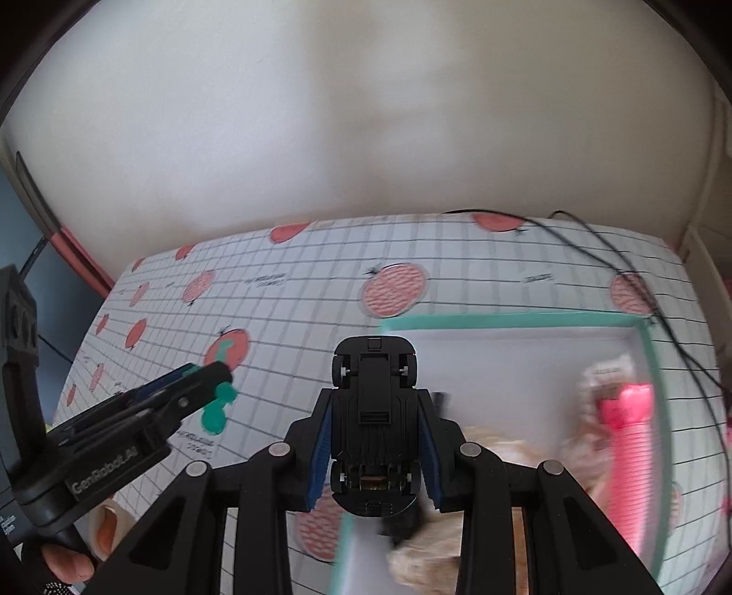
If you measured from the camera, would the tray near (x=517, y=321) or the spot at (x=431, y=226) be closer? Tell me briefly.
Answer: The tray near (x=517, y=321), it seems.
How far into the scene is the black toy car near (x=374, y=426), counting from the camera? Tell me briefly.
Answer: Looks like 10.0 centimetres.
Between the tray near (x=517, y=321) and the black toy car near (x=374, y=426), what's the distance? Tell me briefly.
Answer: Somewhere around 14.5 centimetres.
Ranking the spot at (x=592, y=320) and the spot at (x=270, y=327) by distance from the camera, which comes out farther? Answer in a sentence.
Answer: I think the spot at (x=270, y=327).
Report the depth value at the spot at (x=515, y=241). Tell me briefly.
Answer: About 26.3 centimetres.
